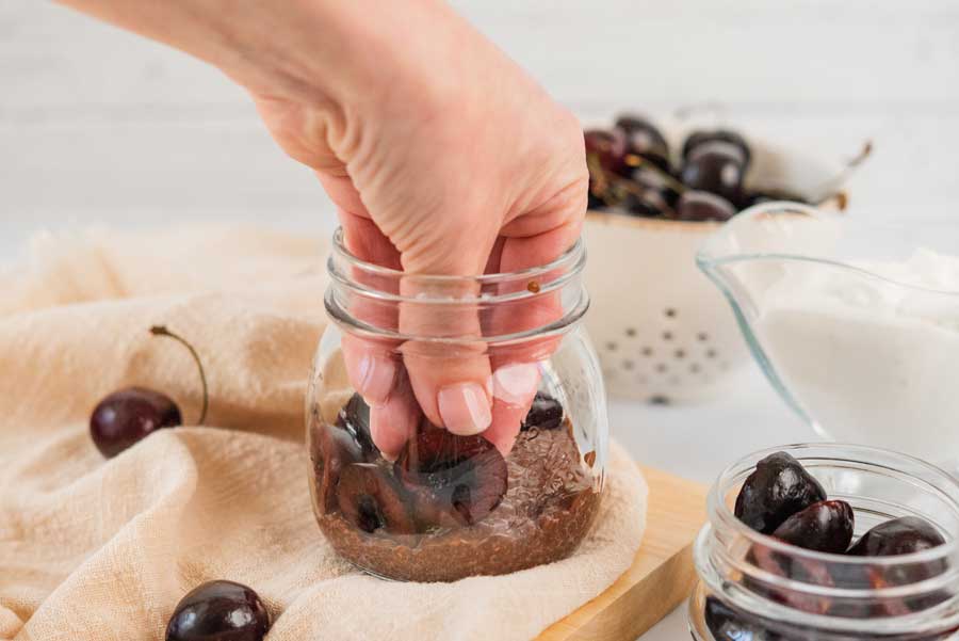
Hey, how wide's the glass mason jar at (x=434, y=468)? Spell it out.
eight centimetres
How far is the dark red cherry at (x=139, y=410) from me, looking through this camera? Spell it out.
fifty-six centimetres
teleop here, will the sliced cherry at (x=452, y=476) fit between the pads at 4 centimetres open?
yes
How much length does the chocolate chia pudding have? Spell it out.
eight centimetres
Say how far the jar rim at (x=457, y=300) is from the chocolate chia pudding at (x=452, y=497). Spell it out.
five centimetres
